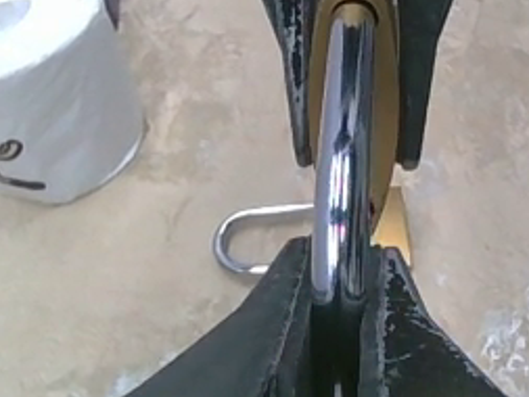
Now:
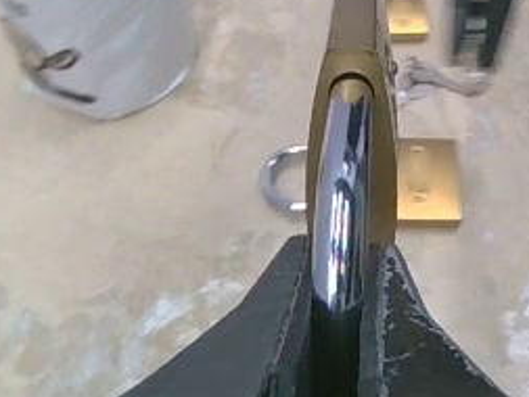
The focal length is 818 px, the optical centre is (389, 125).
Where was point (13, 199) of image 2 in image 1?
out of view
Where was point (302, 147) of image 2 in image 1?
[253, 210]
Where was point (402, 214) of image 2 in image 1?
hidden
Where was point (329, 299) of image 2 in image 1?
on the gripper
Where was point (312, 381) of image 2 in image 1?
on the gripper
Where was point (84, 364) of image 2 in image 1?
out of view
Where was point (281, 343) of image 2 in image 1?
on the gripper
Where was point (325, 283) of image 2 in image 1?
on the gripper
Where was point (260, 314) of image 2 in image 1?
on the gripper
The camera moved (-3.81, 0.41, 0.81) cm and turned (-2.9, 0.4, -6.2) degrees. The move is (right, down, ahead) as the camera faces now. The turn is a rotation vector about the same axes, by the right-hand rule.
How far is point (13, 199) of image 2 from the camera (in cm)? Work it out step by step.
In image 1: out of view, so can't triangulate
Depth by eye ~ 46.5 cm
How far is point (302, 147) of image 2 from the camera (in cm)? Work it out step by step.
In image 1: (253, 210)
Lens distortion: small
With the camera's turn undone = (253, 210) rotated by (2.9, -0.4, 6.2) degrees = (241, 153)
Disparity in x = 241 - 302 = -61 px
Pixels from centre = 241 - 389 = -148 px
Depth = (focal length * move right - pixels from centre * move ahead) / disparity = (818 * (-3.81) - (-148) * 0.81) / (-61) = (-3116.58 - (-119.88)) / (-61) = -2996.7 / (-61) = 49.1 cm
